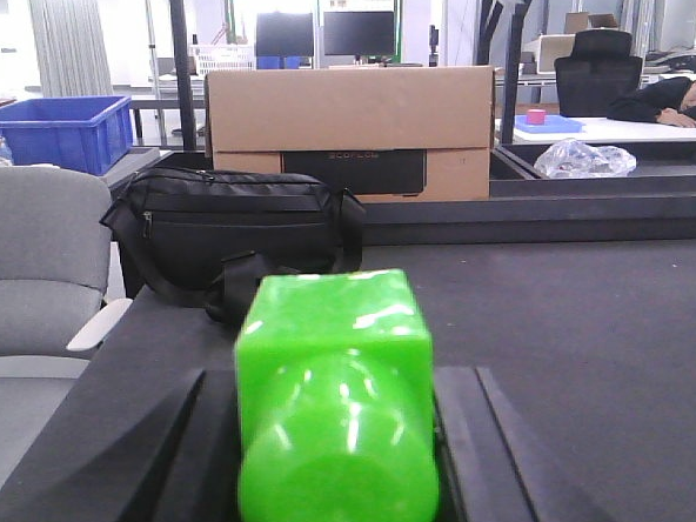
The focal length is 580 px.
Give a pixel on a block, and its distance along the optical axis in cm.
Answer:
(333, 339), 8.9 cm

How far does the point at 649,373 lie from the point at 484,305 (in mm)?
202

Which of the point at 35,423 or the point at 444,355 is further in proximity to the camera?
the point at 35,423

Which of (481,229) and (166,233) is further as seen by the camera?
(481,229)

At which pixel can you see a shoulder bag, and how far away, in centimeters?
[232, 236], 78.2 centimeters

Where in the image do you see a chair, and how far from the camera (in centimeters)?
[32, 261], 115.6 centimeters

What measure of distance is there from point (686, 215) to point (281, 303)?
1024 mm

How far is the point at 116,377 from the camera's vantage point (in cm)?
61.2

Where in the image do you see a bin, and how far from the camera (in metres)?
(49, 131), 1.357 metres

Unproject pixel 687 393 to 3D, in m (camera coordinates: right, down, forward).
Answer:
(0.326, 0.127, 0.579)

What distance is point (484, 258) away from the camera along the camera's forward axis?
909 mm

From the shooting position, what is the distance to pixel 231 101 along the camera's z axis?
88.9 cm

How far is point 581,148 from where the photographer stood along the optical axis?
1.646 metres

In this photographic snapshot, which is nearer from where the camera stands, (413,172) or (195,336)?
(195,336)

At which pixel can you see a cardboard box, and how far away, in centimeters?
[349,126], 90.5 centimeters

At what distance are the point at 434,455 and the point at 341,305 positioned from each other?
0.092 ft

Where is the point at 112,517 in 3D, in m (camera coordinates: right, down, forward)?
(-0.027, 0.029, 0.067)

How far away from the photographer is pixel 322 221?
0.820 metres

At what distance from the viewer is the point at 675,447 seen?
50.7 centimetres

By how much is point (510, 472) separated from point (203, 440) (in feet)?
0.145

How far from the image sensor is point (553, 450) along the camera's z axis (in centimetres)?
50.5

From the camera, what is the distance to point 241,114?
894mm
